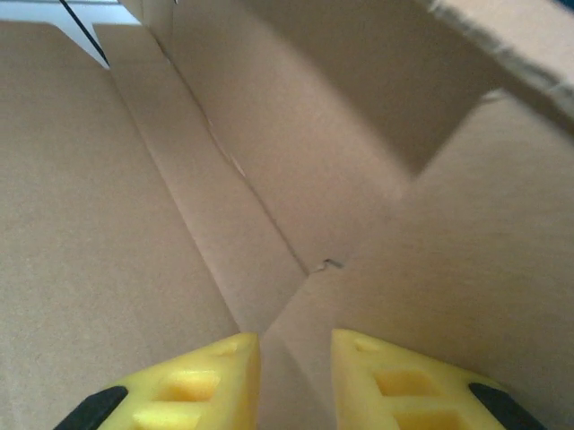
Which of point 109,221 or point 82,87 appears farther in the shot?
point 82,87

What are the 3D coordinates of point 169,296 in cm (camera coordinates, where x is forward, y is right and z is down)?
(17.4, -5.8, 3.8)

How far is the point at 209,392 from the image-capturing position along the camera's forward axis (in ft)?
0.23

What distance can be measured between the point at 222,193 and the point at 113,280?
0.08m

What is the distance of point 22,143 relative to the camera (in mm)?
198

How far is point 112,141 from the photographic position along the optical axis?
220 mm

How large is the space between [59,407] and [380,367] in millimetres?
129

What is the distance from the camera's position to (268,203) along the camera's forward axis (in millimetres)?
220

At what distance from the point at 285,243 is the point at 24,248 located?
13.3 centimetres

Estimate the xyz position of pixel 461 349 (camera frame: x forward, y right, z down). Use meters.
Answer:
(0.073, 0.036, 0.027)

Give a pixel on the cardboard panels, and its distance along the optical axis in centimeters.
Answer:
(108, 179), 20.3 centimeters

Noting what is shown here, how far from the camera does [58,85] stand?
0.23 metres

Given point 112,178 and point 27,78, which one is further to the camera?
point 27,78

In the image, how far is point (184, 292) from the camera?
17.8 centimetres

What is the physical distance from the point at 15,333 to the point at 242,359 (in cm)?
12.2

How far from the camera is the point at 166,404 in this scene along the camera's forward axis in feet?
0.20

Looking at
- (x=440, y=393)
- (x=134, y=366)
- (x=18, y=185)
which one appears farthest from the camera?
(x=18, y=185)

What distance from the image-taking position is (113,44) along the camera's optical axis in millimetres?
280
